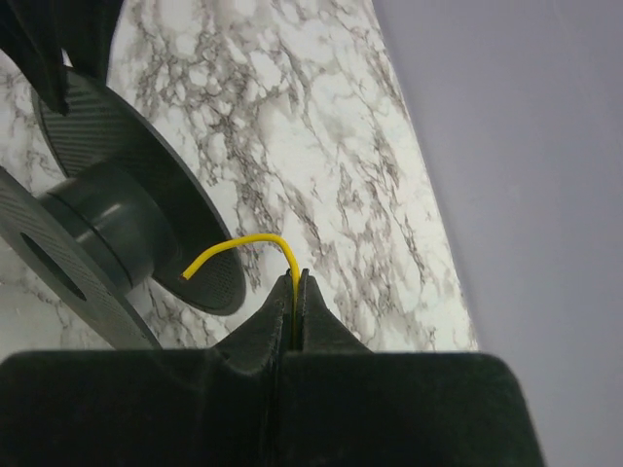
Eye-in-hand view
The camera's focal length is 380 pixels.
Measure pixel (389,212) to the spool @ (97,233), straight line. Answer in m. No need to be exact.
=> That's roughly 0.40 m.
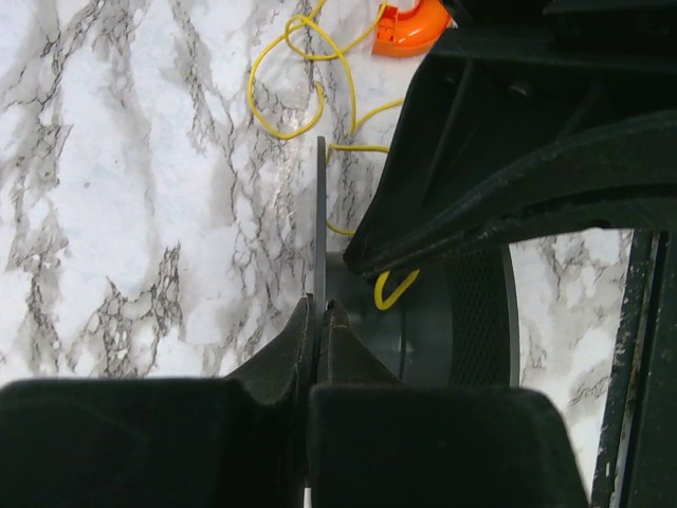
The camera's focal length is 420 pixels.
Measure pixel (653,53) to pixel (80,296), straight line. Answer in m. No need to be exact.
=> That's roughly 0.35 m.
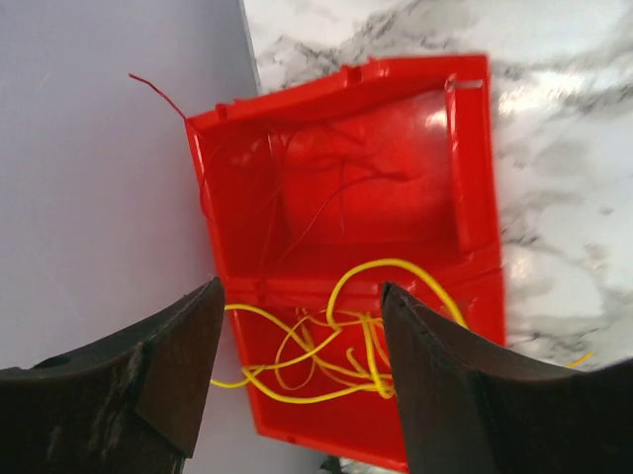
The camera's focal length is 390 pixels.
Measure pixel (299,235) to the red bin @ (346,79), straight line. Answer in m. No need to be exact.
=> That's roughly 0.16 m.
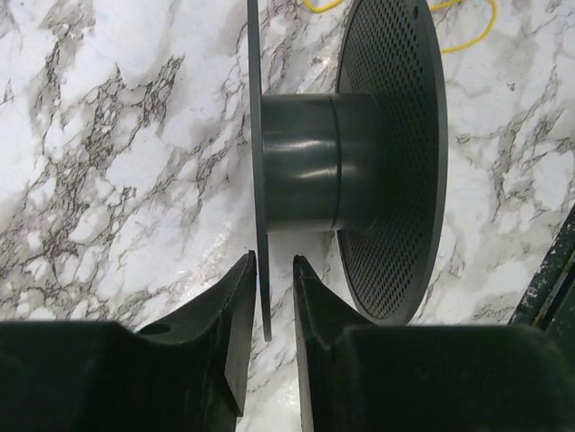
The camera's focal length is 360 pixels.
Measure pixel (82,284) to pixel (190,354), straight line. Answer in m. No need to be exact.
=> That's roughly 0.29 m.
